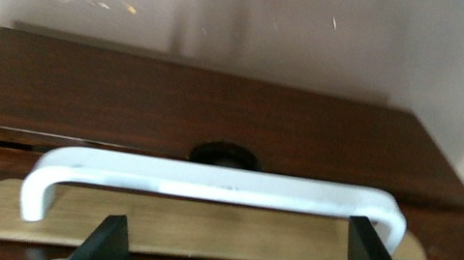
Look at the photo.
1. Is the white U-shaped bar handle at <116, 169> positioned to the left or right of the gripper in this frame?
Looks like left.
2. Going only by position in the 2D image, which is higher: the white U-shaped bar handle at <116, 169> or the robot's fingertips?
The white U-shaped bar handle at <116, 169> is higher in the 2D image.
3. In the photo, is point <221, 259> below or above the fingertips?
Point <221, 259> appears below the fingertips in the photo.
